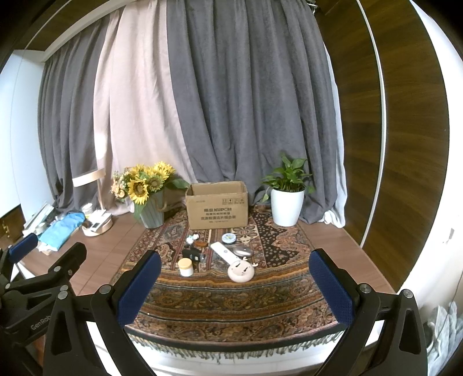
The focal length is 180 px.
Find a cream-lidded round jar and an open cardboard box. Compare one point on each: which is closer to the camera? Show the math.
Cream-lidded round jar: at (185, 267), depth ≈ 44.3 cm
Open cardboard box: at (217, 204), depth ≈ 64.2 cm
Comparison: 44.3 < 64.2
Closer: cream-lidded round jar
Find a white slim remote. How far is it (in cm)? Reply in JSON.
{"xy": [223, 252], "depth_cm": 54.2}
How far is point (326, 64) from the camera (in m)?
0.495
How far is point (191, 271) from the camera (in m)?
0.455
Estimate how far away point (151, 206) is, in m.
0.653
